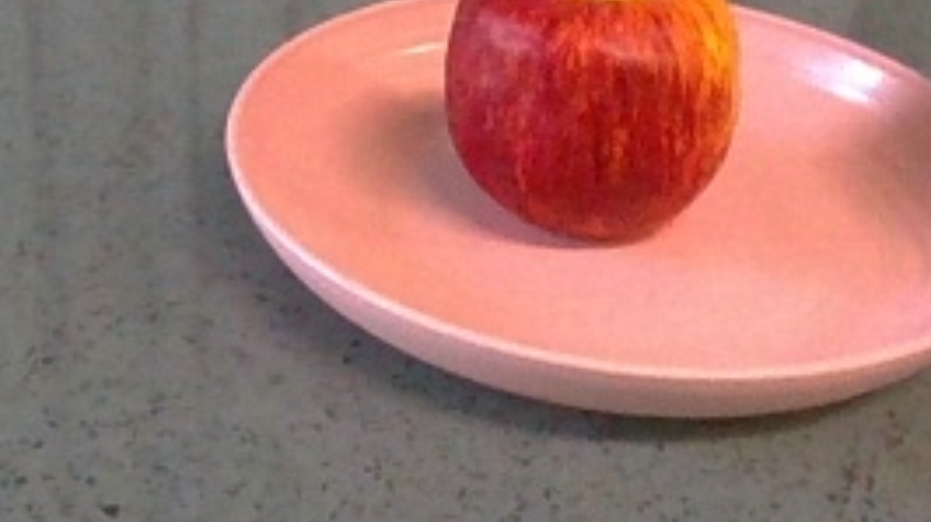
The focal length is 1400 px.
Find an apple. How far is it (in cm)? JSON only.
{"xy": [586, 54], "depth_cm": 31.0}
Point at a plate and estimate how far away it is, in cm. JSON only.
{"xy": [866, 229], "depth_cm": 35.1}
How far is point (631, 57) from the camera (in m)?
0.31
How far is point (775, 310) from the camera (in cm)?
32.4
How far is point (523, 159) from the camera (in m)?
0.33
